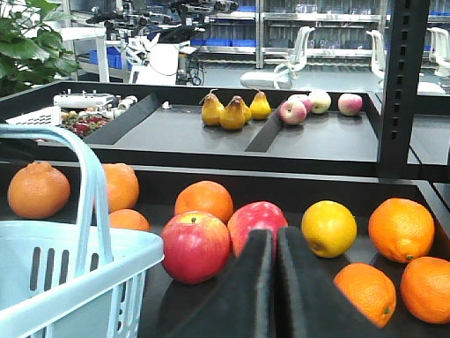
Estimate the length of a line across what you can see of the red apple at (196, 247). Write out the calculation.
Real size ≈ 9.5 cm
Endpoints: (195, 211), (197, 282)
Size in pixels = sqrt((197 - 195)^2 + (282 - 211)^2) = 71 px
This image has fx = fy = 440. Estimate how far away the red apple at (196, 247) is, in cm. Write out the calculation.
Depth = focal length * real size / size in pixels = 440 * 9.5 / 71 = 58.9 cm
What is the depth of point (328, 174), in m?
0.892
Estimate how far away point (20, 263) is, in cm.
45.4
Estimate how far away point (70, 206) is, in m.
0.804
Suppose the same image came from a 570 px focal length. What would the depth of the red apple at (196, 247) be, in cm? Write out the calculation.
Depth = focal length * real size / size in pixels = 570 * 9.5 / 71 = 76.3 cm
